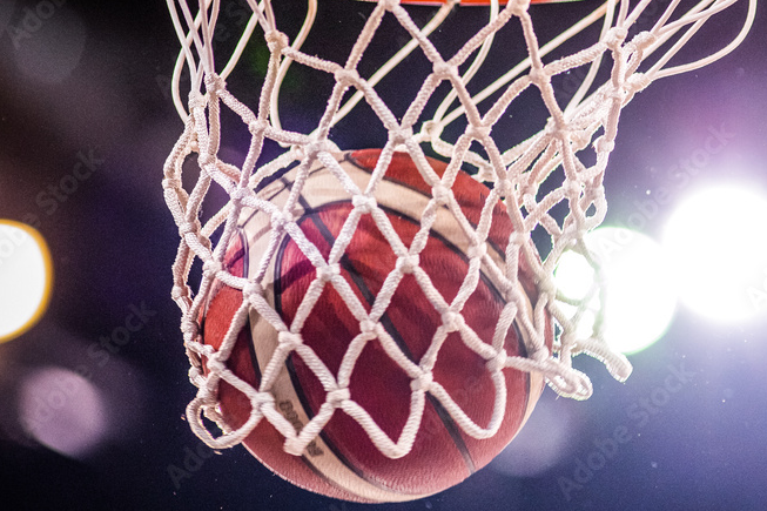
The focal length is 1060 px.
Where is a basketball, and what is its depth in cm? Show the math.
Position in the image: (372, 361)
Edge pixels: (334, 156), (411, 498)
Size in pixels = √((411 − 334)² + (498 − 156)²) = 351 px
Real size ≈ 22.1 cm
Distance from the camera = focal length × real size / size in pixels = 1060 × 22.1 / 351 = 66.7 cm
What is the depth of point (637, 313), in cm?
124.3
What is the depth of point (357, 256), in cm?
66.1
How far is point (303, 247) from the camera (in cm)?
64.6
